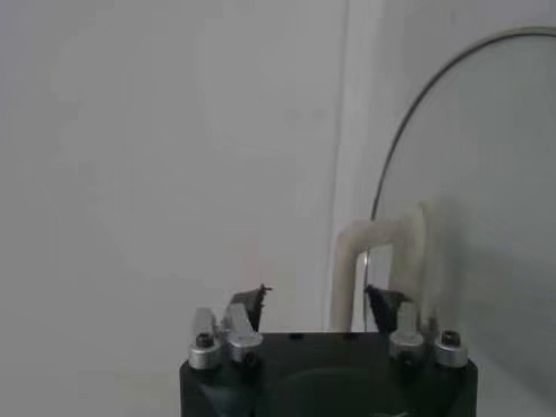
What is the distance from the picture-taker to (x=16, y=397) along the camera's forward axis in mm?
527

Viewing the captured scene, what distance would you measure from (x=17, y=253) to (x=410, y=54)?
52.8cm

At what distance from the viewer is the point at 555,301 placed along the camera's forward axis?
0.443 ft

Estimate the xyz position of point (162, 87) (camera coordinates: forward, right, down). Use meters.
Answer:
(0.506, -0.153, -0.160)

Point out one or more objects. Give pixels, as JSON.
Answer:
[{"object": "cream handle", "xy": [347, 265]}]

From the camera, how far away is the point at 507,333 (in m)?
0.16

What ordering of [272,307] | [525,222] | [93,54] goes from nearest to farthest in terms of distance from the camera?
1. [525,222]
2. [93,54]
3. [272,307]

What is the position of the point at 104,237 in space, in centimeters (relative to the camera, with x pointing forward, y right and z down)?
(52.0, -23.6, 4.0)

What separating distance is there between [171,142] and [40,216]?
0.647ft

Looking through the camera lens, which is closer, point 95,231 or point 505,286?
point 505,286

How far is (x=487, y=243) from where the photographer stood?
0.17m

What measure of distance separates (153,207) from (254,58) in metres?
0.25

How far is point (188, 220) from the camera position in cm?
53.6

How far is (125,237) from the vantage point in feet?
1.72

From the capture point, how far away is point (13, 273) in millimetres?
507

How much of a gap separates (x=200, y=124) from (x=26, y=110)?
0.22 meters

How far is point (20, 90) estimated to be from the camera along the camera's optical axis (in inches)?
19.10
